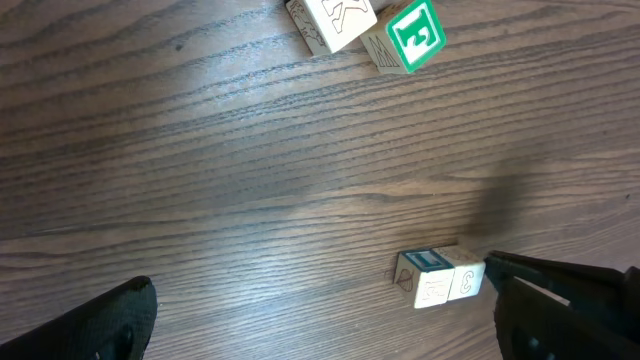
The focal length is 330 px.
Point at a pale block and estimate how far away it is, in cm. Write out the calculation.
Position in the image: (467, 263)
Endpoints: (455, 246), (471, 295)
Size in pixels = √((471 − 455)² + (295 − 246)²) = 52 px
Real size ≈ 3.9 cm
Depth = focal length × real size / size in pixels = 330 × 3.9 / 52 = 24.8 cm
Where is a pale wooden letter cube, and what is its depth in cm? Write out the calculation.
Position in the image: (423, 279)
Endpoints: (418, 307), (429, 250)
Size in pixels = √((429 − 418)² + (307 − 250)²) = 58 px
Real size ≈ 4.4 cm
Depth = focal length × real size / size in pixels = 330 × 4.4 / 58 = 25.0 cm
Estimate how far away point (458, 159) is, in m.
0.246
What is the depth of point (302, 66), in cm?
18.4
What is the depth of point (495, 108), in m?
0.244
